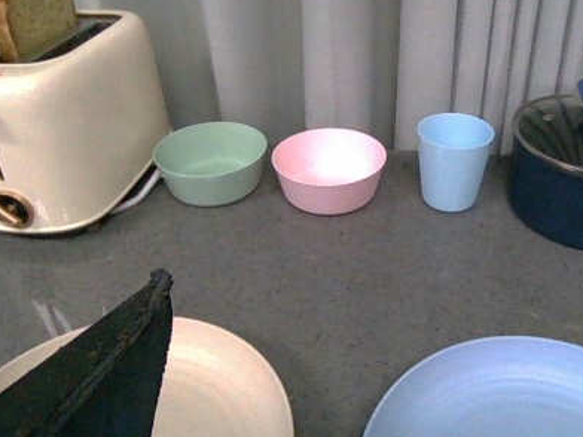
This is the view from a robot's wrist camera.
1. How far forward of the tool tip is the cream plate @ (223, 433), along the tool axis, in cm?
Counting only the direction the gripper points, the cream plate @ (223, 433) is ahead of the jaw tips by 16.5 centimeters.
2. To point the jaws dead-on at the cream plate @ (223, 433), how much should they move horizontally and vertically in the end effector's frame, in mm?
The sideways and vertical offset from the gripper's axis to the cream plate @ (223, 433) is 99 millimeters to the left and 267 millimeters down.
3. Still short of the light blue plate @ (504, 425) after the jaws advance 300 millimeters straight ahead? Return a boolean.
False
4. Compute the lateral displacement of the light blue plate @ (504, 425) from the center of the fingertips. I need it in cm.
To line the gripper up with the light blue plate @ (504, 425), it needs to move 8.3 centimeters to the right.
